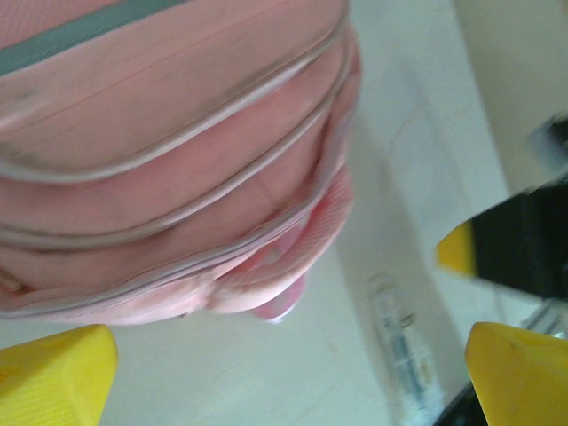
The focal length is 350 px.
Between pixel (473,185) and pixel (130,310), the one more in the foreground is pixel (130,310).
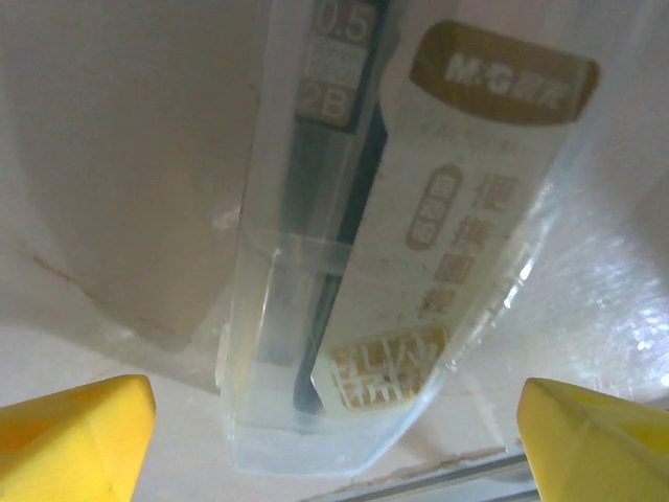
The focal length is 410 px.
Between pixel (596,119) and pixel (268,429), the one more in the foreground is pixel (596,119).
